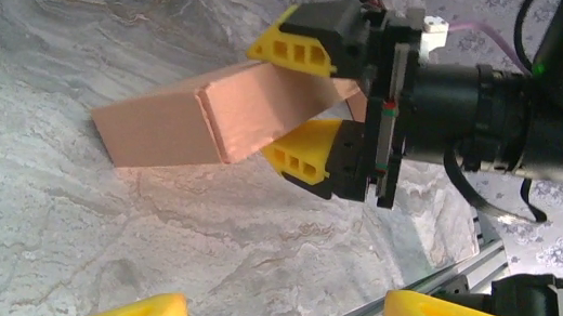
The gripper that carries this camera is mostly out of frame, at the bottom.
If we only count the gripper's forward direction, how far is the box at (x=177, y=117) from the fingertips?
Roughly 0.133 m.
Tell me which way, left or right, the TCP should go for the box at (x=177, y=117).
Going by the photo, left.
